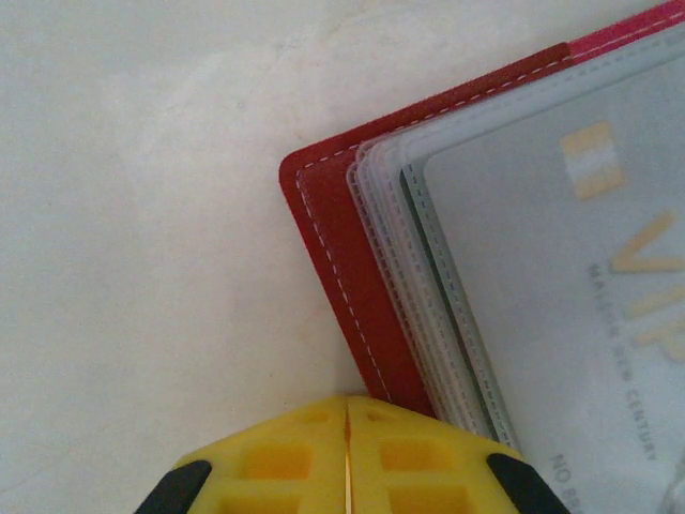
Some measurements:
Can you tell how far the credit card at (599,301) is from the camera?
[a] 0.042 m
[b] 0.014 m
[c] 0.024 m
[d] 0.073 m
[d]
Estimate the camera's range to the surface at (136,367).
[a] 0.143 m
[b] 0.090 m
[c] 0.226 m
[b]
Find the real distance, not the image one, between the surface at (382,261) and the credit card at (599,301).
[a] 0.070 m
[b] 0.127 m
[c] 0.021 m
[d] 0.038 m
[d]
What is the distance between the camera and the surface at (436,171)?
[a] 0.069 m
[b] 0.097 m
[a]
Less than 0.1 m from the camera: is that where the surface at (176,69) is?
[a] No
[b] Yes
[b]
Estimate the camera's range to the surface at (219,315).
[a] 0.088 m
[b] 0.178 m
[a]
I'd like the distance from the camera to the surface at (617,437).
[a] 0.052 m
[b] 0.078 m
[b]
